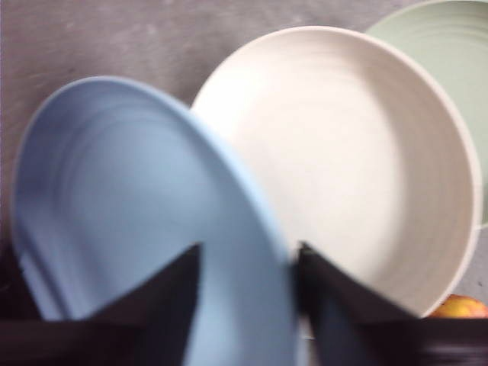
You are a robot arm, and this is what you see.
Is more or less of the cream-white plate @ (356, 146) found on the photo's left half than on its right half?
Less
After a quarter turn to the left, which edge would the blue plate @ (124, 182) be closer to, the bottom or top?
Bottom
